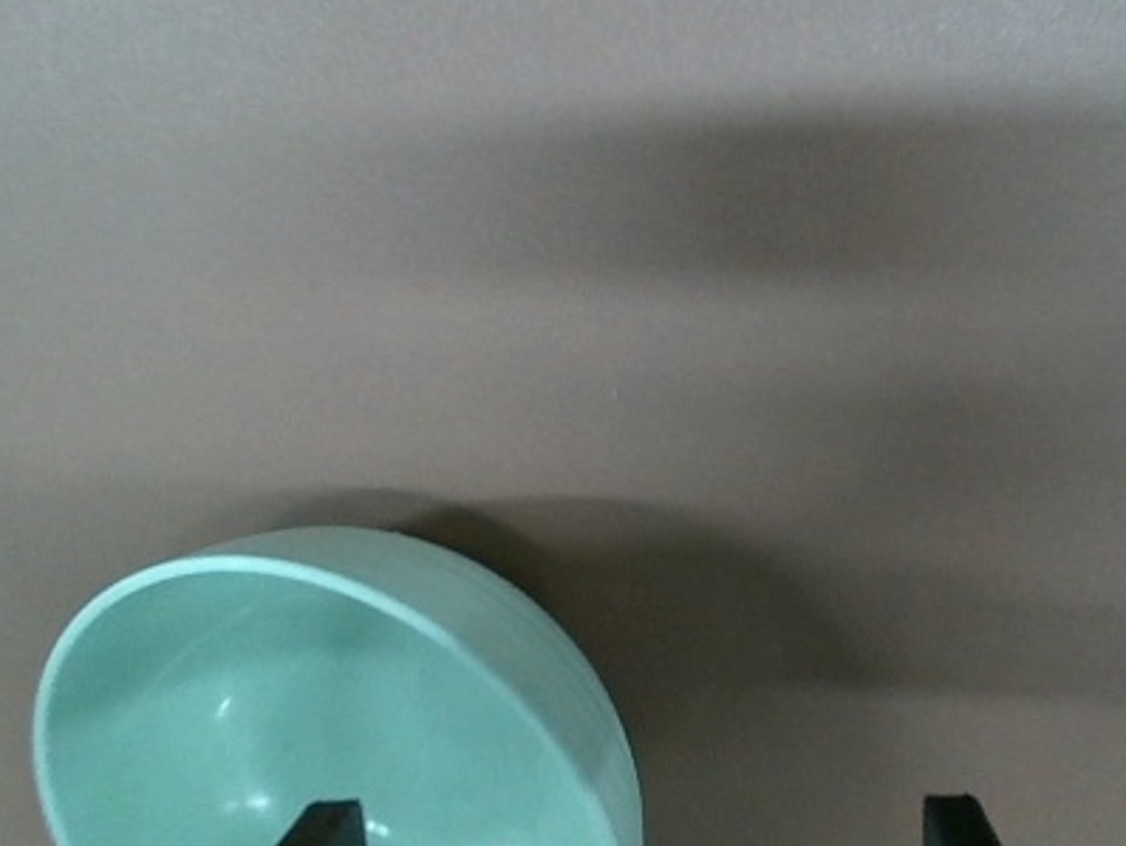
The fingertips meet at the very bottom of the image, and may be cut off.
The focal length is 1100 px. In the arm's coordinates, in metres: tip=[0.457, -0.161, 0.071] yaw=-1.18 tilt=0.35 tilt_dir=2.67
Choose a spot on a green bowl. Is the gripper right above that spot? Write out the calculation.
Green bowl: pixel (270, 674)
Going straight down, the gripper lands at: (763, 582)
Gap right in the image ≈ -0.120 m
Gap up in the image ≈ -0.035 m
Image right, in the arm's axes = (cos(yaw), sin(yaw)) = (cos(-1.18), sin(-1.18)) = (0.381, -0.925)
Image up, in the arm's axes = (-sin(yaw), cos(yaw)) = (0.925, 0.381)
Move = gap right × image right + gap up × image up = -0.120 × (0.381, -0.925) + (-0.035) × (0.925, 0.381) = (-0.078, 0.098) m
New position = tip + move = (0.457, -0.161) + (-0.078, 0.098) = (0.379, -0.063) m
Distance to move = √((-0.078)² + 0.098²) = 0.125 m
Lined up (within 0.02 m)? 0.125 ≥ 0.02, so no
